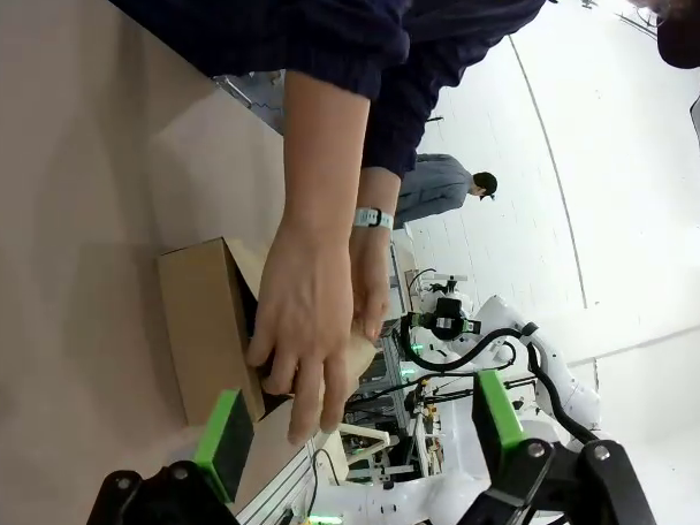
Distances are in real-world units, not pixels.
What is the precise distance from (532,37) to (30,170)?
197.56 inches

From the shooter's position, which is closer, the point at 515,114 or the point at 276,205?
the point at 276,205

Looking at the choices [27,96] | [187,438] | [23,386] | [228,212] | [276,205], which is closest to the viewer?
[23,386]

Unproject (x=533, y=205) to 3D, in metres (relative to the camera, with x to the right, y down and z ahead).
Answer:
(1.864, -0.587, 3.942)

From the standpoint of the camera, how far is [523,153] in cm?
398.6

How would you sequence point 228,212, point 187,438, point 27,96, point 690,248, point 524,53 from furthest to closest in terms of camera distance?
point 524,53
point 690,248
point 228,212
point 187,438
point 27,96

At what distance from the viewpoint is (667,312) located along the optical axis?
133.92 inches

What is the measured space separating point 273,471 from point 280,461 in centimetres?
2.9

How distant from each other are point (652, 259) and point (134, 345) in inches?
180.19

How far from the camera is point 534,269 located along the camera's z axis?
3.908 meters

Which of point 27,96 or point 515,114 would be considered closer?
point 27,96

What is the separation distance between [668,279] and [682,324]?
1.648 ft

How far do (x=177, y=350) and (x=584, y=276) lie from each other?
4206mm

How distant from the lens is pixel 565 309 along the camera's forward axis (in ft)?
12.421

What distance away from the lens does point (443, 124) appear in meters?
4.177

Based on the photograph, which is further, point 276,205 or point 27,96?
point 276,205

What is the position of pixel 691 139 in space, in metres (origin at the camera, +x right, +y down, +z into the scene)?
(3.778, -1.392, 3.376)

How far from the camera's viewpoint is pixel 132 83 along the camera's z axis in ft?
1.298

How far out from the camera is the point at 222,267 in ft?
1.259

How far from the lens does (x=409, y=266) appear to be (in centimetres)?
269.3

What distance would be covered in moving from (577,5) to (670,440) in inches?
197.98

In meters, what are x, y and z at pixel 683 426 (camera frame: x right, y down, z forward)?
(3.553, 1.731, 3.173)

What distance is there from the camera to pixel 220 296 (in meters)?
0.384
